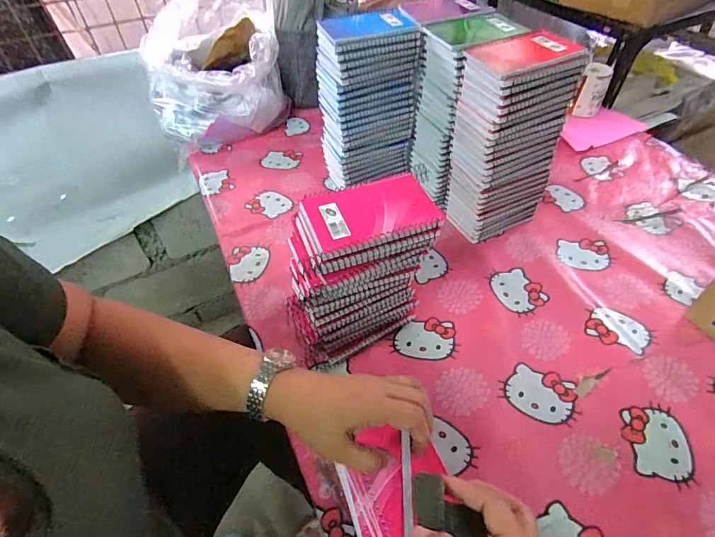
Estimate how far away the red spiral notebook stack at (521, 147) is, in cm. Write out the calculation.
Opposite edges: (539, 31), (470, 242)
Actual size: about 33.9 cm
Size in the image = sqrt((539 - 470)^2 + (242 - 31)^2) = 222 px
Focal length: about 420 px
Distance = focal length * actual size / size in the image = 420 * 33.9 / 222 = 64.1 cm
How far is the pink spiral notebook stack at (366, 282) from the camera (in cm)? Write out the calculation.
Opposite edges: (346, 187), (345, 360)
Actual size: about 21.4 cm
Size in the image = sqrt((346 - 345)^2 + (360 - 187)^2) = 173 px
Distance = focal length * actual size / size in the image = 420 * 21.4 / 173 = 52.0 cm
